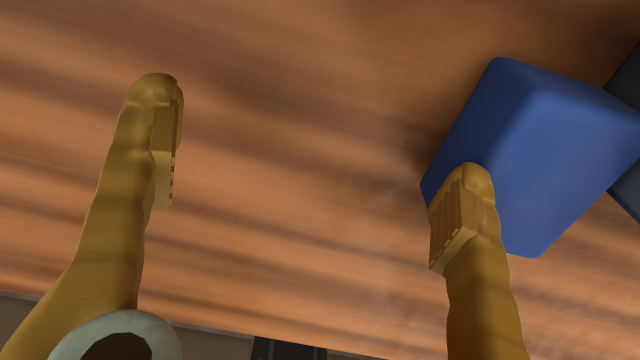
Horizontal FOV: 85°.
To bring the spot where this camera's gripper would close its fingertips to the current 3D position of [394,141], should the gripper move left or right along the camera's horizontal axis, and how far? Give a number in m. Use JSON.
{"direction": "right", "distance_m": 0.038}

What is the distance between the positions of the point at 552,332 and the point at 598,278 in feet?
0.225

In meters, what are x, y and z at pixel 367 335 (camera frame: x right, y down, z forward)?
(0.039, 0.127, 0.287)

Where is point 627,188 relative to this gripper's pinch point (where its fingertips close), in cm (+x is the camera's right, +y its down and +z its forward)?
(11.9, 1.4, 0.0)

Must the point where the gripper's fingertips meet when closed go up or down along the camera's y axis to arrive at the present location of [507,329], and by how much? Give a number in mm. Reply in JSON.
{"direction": "down", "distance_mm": 46}

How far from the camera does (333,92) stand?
161 mm

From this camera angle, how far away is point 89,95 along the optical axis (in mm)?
164

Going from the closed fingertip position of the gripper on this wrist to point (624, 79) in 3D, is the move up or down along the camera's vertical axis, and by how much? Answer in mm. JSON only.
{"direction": "up", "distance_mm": 31}

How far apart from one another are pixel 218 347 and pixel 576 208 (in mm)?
1748

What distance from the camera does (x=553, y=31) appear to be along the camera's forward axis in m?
0.143

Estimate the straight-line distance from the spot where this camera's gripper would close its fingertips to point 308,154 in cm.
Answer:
4.7

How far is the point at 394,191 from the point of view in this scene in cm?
19.5

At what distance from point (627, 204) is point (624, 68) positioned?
2.30 inches

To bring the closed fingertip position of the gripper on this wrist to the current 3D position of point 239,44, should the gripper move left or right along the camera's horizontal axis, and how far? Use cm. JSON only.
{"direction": "left", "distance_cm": 3.4}

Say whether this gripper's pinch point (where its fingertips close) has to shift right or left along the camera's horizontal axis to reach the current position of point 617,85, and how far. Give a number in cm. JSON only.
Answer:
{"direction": "right", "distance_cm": 12.6}

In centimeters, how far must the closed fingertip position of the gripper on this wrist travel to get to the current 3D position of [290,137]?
4.4

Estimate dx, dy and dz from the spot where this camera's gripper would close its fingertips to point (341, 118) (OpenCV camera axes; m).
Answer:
(0.011, -0.019, 0.034)

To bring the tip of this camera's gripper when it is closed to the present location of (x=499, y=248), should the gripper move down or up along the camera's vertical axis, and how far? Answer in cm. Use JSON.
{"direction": "down", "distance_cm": 3.1}

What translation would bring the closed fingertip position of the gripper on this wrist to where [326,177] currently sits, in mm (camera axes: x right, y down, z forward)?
(4, 9, 55)

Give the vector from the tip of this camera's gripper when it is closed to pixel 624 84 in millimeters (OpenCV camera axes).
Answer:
(127, -29, 10)
